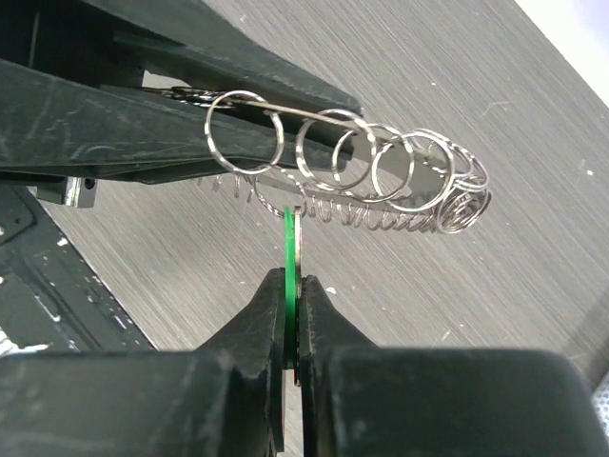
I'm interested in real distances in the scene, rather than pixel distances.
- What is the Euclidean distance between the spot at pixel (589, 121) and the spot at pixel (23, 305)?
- 30.6 inches.
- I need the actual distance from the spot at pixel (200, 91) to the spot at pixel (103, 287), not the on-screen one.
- 15.5 inches.
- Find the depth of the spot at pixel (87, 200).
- 5.8 inches.
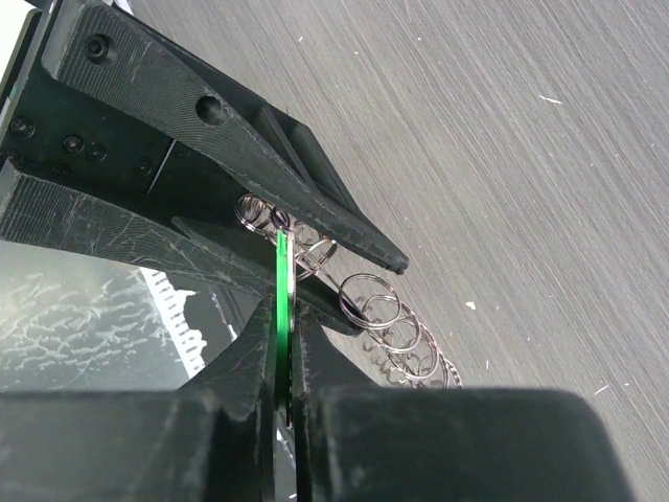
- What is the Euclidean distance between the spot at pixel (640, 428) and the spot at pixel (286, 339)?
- 20.4 inches.
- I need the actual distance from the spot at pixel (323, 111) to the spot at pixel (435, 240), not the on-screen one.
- 7.8 inches.
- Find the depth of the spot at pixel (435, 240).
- 20.1 inches.
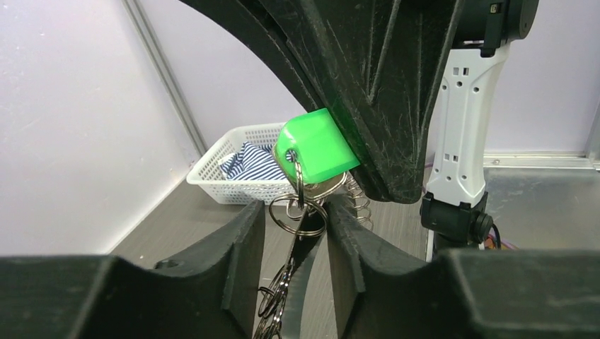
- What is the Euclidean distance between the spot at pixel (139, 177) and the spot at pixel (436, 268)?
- 36.5 inches.
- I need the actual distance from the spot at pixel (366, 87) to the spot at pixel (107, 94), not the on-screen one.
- 33.3 inches.
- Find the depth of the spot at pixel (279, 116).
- 34.1 inches.
